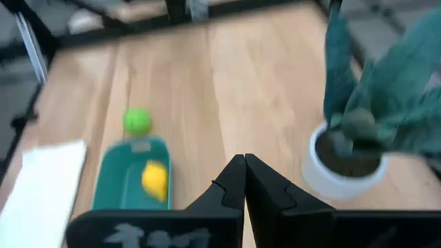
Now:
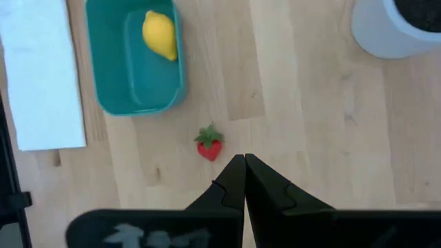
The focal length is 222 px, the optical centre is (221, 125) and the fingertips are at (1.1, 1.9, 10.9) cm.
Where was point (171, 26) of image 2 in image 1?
[166, 172]
